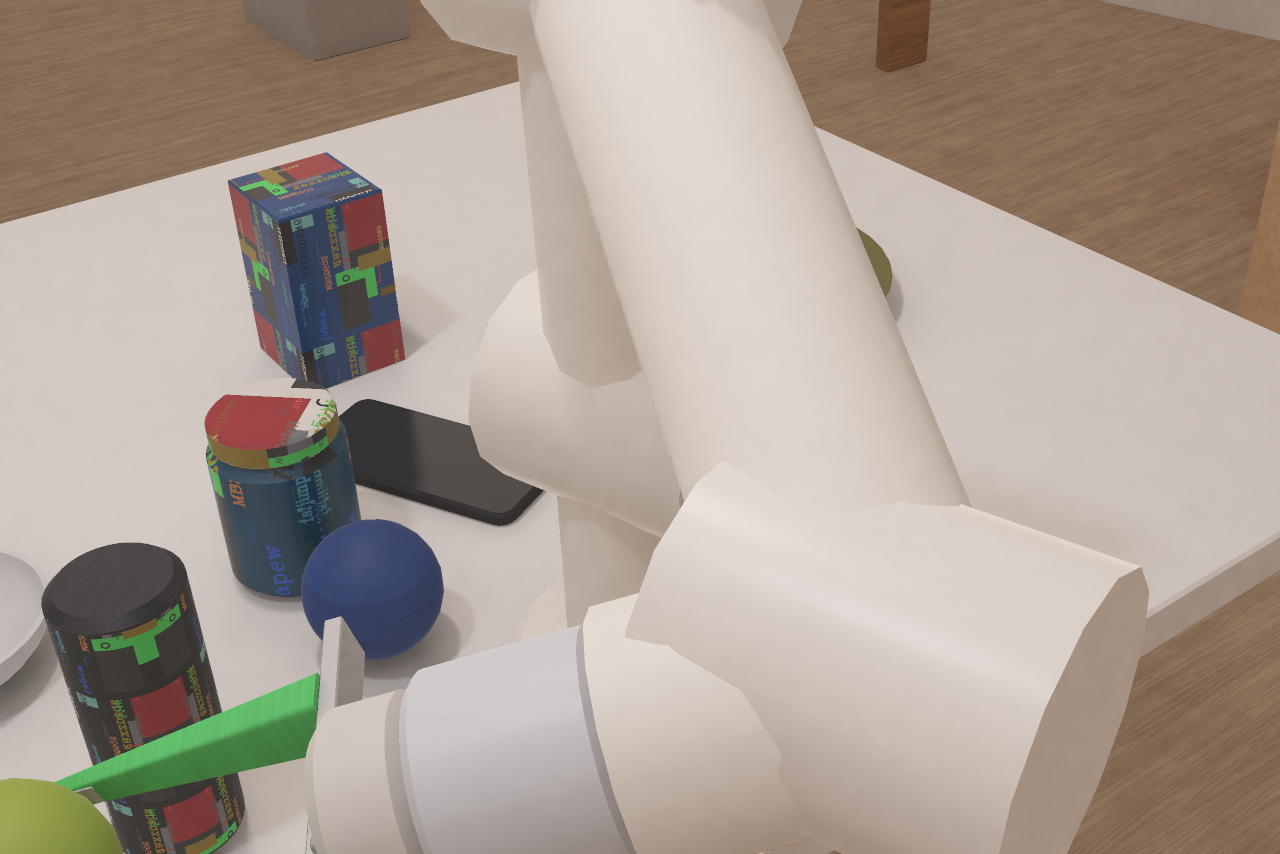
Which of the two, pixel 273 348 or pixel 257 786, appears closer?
pixel 257 786

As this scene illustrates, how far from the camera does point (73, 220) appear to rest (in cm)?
114.9

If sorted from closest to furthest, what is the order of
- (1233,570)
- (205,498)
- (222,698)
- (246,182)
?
1. (222,698)
2. (1233,570)
3. (205,498)
4. (246,182)

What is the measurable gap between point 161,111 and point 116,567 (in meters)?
3.207

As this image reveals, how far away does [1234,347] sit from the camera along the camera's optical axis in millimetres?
938

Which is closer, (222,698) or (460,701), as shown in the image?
(460,701)

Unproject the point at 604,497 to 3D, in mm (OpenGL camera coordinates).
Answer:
(-14, -27, -582)

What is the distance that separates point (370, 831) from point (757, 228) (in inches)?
7.31

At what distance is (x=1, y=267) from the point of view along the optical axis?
1086 mm

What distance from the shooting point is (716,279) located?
1.322 ft

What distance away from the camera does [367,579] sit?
682 mm

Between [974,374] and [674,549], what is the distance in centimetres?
58.7

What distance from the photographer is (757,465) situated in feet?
1.251

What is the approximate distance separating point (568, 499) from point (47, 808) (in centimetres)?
25.7

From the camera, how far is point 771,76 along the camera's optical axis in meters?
0.440

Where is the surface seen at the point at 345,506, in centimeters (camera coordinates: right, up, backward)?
(-14.7, -4.0, -75.3)

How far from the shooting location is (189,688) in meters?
0.580
